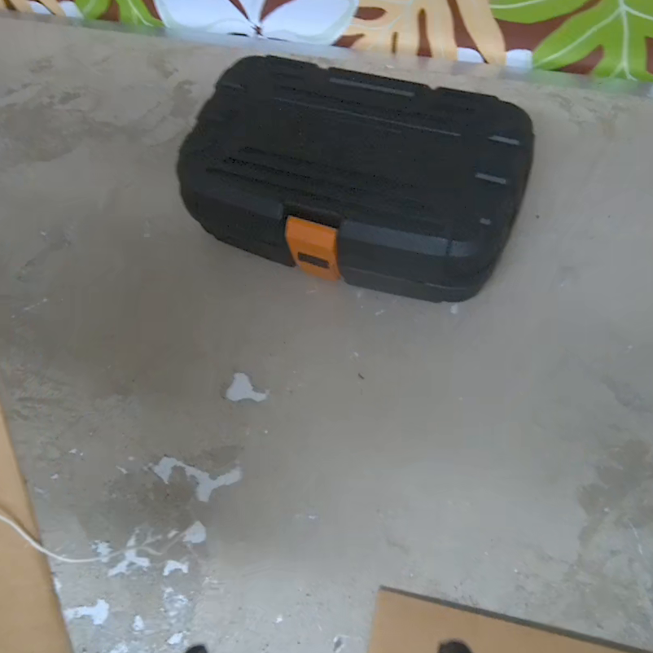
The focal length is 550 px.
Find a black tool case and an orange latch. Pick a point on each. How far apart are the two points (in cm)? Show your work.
Black tool case: pixel (358, 175), depth ≈ 38.6 cm
Orange latch: pixel (315, 239), depth ≈ 38.4 cm
Offset across the image ≈ 5.2 cm
Depth offset = 38.6 - 38.4 = 0.2 cm
Straight-line distance = √(offset across the image² + depth offset²) = √(5.2² + 0.2²) = 5.2 cm
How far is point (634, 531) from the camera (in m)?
0.33
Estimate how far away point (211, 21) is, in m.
0.59
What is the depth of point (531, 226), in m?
0.43
